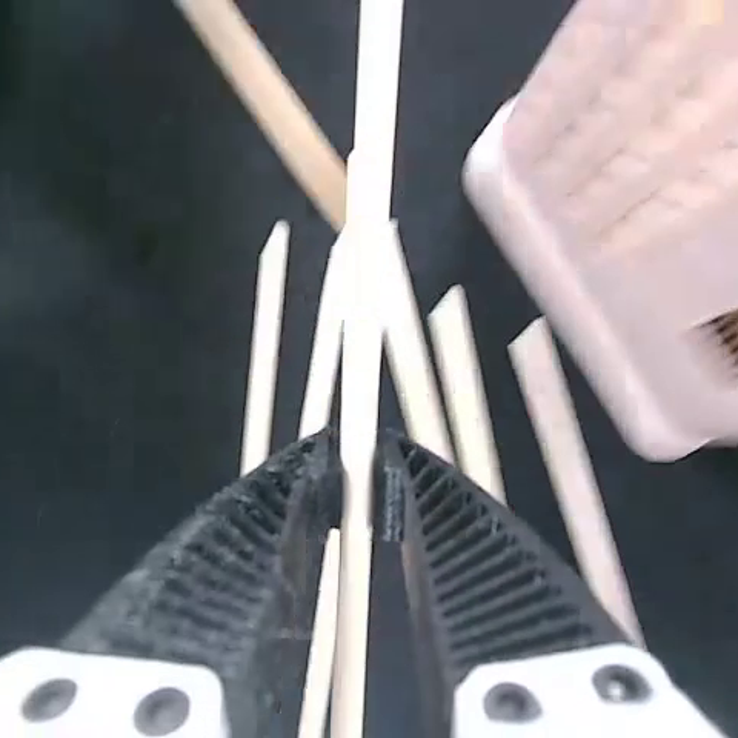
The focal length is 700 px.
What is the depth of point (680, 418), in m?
0.243
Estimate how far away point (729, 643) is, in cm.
25.6
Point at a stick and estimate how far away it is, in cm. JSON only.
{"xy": [532, 349], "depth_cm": 25.8}
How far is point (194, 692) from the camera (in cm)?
7.2
